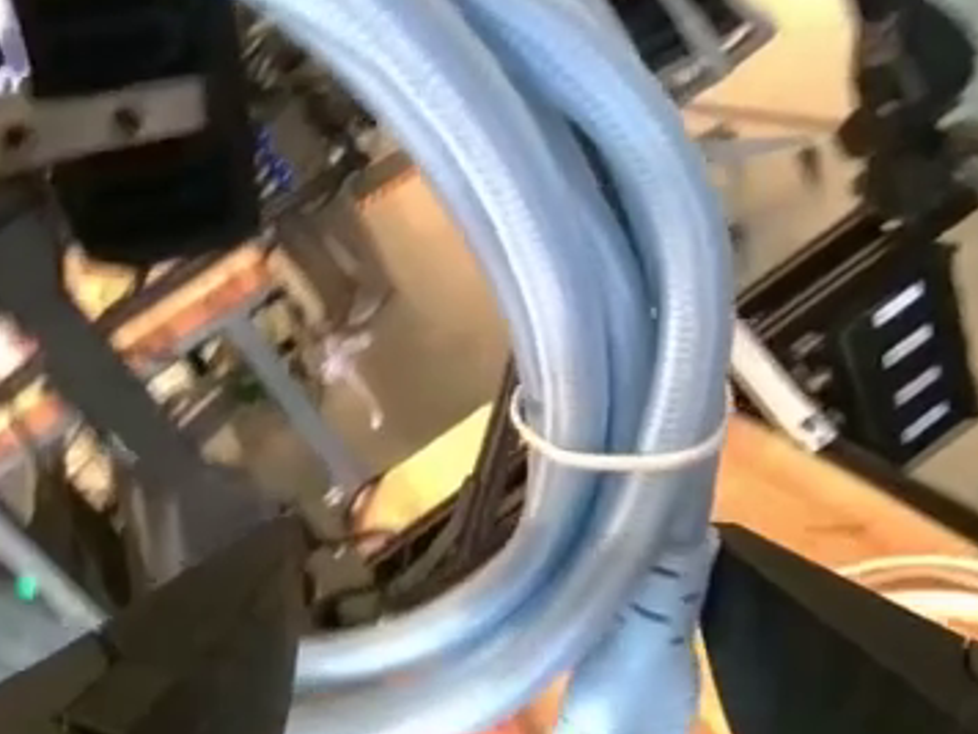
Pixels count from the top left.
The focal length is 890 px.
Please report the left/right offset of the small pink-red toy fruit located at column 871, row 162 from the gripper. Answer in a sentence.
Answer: I can't answer that: there isn't a small pink-red toy fruit in the photo.
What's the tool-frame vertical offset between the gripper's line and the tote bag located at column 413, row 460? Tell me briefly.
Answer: This photo doesn't show any tote bag.
